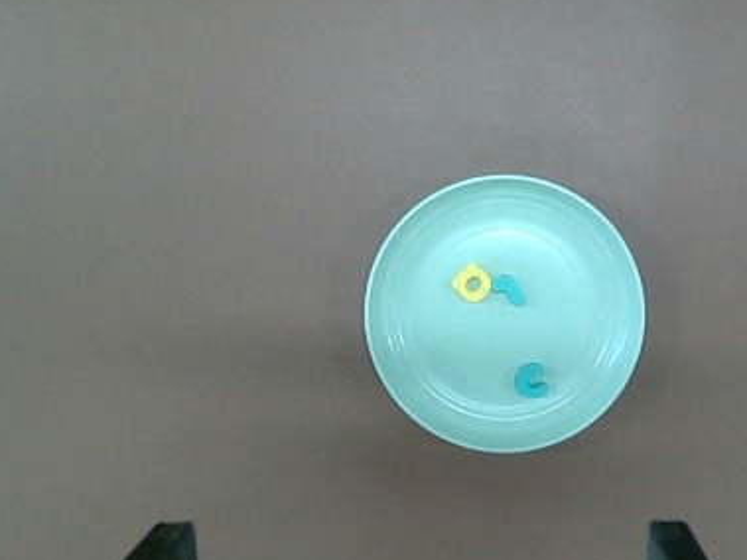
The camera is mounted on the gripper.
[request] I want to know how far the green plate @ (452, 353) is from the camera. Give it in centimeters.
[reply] 56.0 centimeters
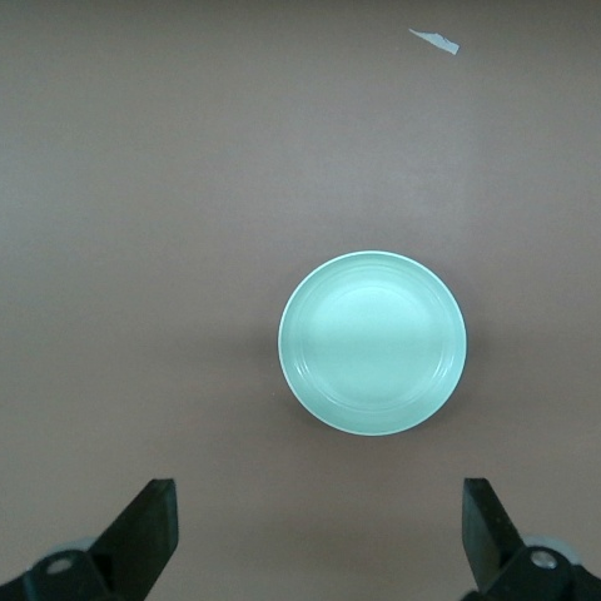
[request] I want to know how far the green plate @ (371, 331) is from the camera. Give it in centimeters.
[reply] 52.9 centimeters
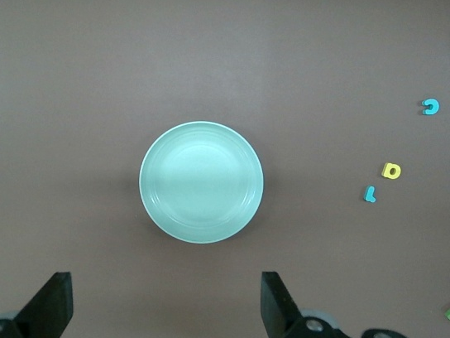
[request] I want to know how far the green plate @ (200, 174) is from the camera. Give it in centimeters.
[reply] 52.9 centimeters
